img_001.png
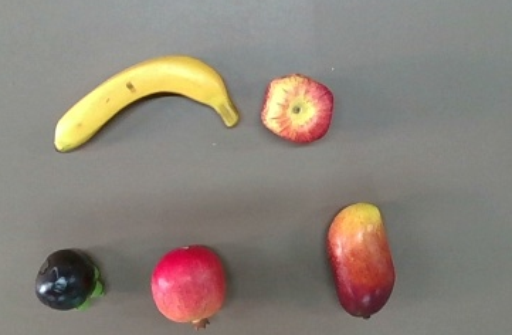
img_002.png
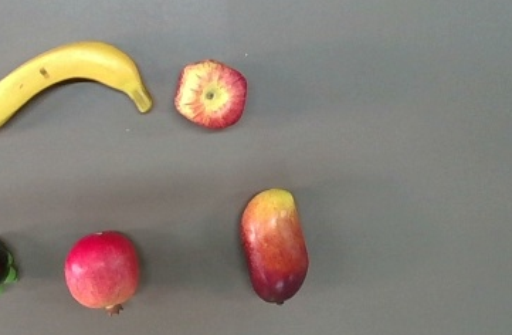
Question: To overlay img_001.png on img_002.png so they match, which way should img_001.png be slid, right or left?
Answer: left

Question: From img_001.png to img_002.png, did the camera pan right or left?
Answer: right

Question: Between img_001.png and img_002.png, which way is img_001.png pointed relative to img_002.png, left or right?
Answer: left

